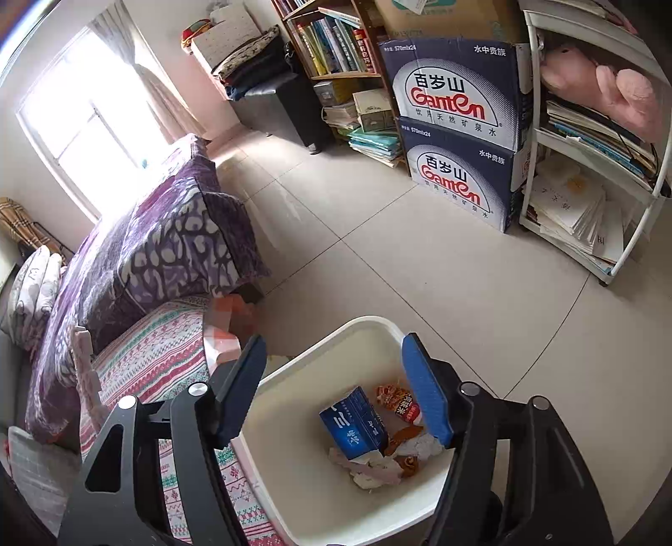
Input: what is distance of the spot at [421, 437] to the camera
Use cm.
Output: 36.5
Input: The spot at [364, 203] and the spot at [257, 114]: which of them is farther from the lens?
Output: spot at [257, 114]
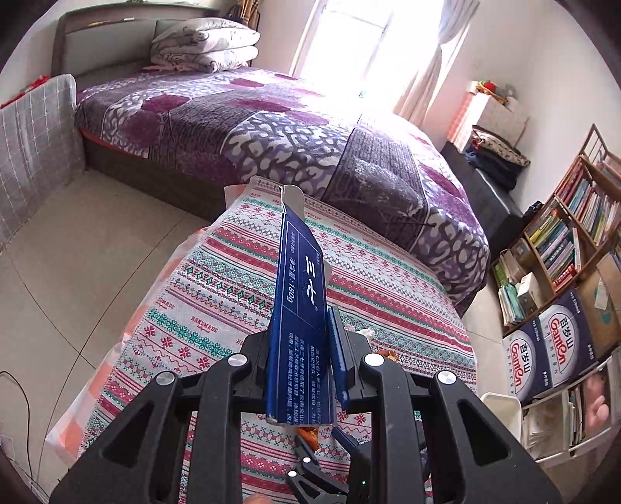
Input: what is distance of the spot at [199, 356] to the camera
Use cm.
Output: 27.1
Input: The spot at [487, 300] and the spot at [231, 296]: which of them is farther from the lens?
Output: spot at [487, 300]
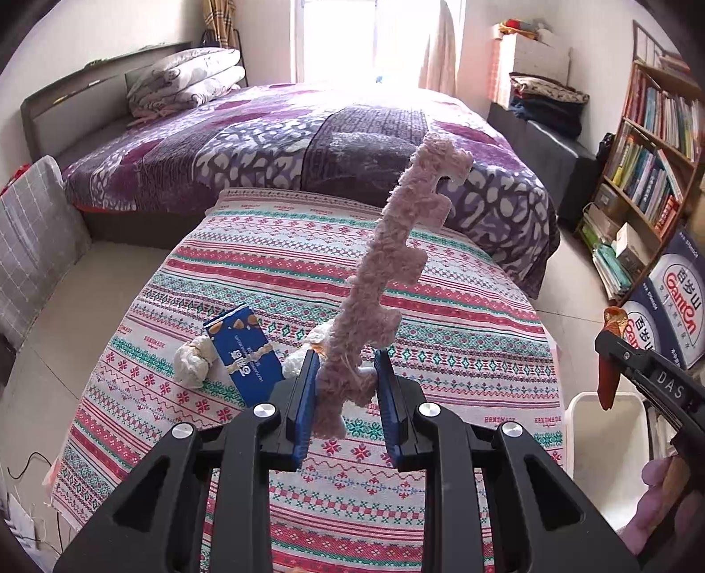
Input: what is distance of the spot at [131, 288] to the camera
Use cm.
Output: 68.8
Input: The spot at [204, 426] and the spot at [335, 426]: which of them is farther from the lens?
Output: spot at [204, 426]
